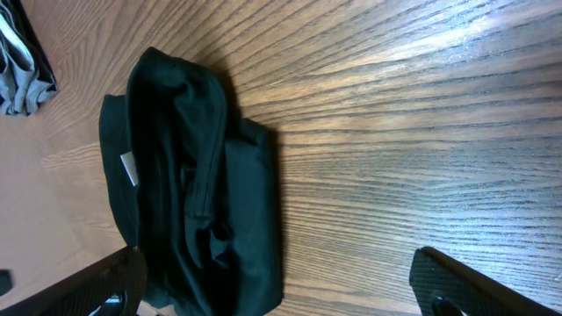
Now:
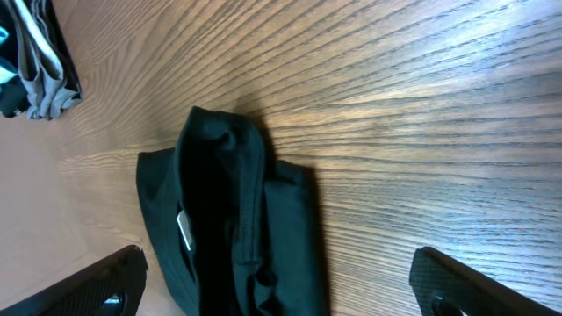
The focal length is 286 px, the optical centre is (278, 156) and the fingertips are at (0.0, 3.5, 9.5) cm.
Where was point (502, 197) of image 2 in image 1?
[483, 159]
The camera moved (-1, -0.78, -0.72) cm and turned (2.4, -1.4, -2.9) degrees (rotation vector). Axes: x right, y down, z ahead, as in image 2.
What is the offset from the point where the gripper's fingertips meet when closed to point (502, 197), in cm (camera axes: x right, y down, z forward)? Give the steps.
Match in image 1: (483, 159)
Lens distortion: small
Corrected for the turn = (483, 159) rotated by (-2.4, 1.4, 2.9) degrees = (493, 182)
Parallax in y = 182 - 197 = -15 px
Pixels from centre = 182 - 156 = 26 px
Depth = (focal length · move down - pixels from centre · move ahead) / parallax = (286 · (-0.78) - 26 · (-0.72)) / (-15) = (-223.08 - (-18.72)) / (-15) = -204.36 / (-15) = 13.6 cm
Right of the camera ≈ 10.8 cm
Down from the camera ≈ 1.9 cm
From the fingertips = (right, down, depth) - fingertips = (10.8, 1.9, 13.6) - (0.0, 3.5, 9.5) = (10.8, -1.6, 4.1) cm
Between the fingers? no
